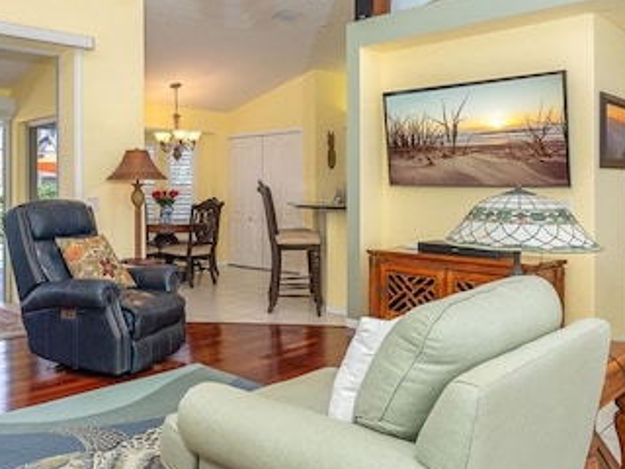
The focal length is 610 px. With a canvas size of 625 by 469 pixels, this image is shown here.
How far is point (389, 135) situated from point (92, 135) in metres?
2.58

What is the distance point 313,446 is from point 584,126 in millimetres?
3660

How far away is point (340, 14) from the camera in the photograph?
651cm

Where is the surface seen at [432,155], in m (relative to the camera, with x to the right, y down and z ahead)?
(0.90, -0.63, 4.93)

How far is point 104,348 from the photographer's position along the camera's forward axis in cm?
366

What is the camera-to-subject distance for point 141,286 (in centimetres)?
435

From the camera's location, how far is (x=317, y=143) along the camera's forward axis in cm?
849

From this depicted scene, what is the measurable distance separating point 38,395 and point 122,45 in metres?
3.24

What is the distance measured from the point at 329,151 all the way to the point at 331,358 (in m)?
4.74

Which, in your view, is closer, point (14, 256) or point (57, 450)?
point (57, 450)

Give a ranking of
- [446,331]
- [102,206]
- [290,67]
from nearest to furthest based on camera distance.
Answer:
[446,331] → [102,206] → [290,67]

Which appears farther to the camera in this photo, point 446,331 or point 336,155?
point 336,155

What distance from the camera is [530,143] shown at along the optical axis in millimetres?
4522

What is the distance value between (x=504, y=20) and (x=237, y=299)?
12.3ft

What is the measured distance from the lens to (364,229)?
5.19 meters

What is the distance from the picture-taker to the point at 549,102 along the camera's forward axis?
14.4 feet

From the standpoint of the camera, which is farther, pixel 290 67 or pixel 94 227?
pixel 290 67

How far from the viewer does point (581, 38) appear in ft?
14.2

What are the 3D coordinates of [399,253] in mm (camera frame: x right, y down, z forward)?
(605, 120, 4676)

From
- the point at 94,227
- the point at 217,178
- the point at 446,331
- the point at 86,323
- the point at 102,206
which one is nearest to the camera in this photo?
the point at 446,331

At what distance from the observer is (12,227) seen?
3918 mm

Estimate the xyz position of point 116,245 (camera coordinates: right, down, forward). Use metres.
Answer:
(-1.83, 0.10, 5.46)

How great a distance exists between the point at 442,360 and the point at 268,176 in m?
7.73
